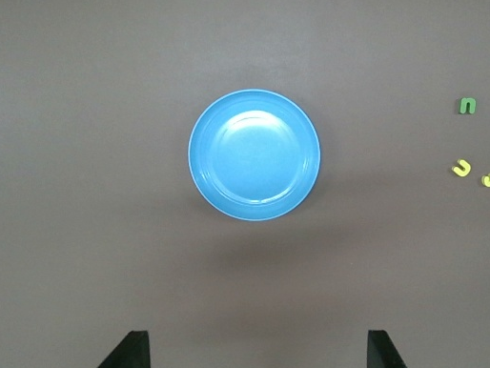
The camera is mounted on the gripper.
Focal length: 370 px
**How far is the blue plate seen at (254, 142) laterally from where the fingertips are? Give it in centimetres.**
left 3.5

**Give the along-axis distance from the fingertip plane to the blue plate. Give it in centimetres.**
41.5

**Per the end effector's camera, does it need to go up or down to point at the blue plate?**
up

